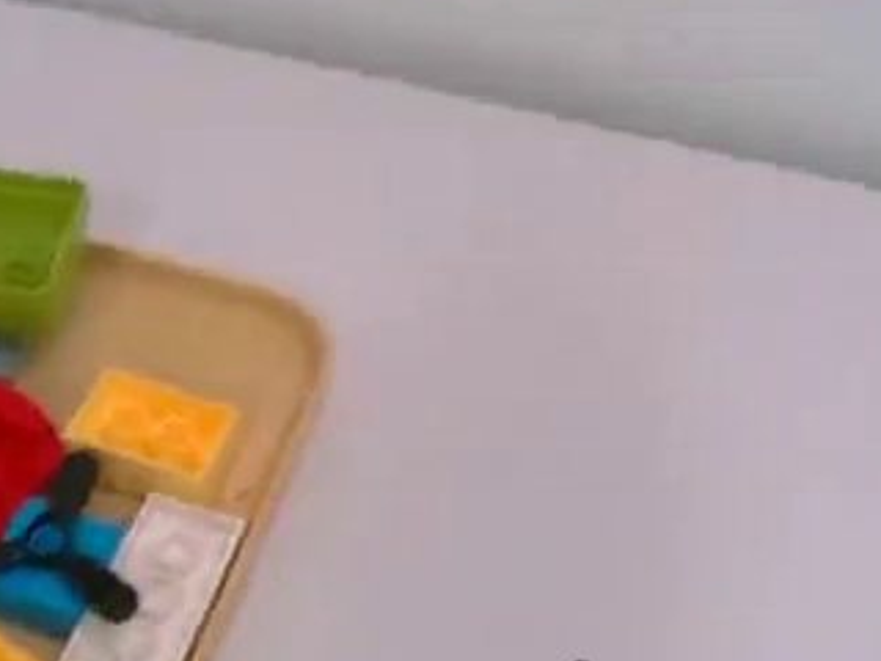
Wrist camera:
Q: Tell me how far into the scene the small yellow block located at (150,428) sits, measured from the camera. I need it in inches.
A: 13.5
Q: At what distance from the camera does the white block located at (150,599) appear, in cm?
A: 31.3
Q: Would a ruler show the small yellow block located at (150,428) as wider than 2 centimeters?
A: yes
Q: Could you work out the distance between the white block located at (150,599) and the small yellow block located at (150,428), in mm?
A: 57
